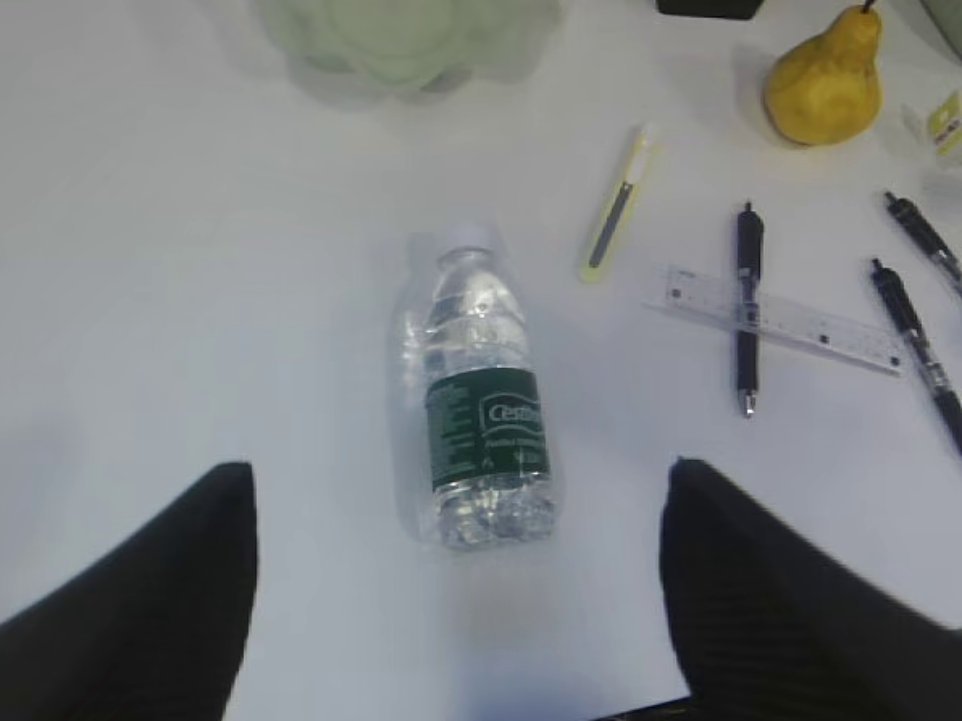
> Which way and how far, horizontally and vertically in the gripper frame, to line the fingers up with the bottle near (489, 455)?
17 mm right, 129 mm down
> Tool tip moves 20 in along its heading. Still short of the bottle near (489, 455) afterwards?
no
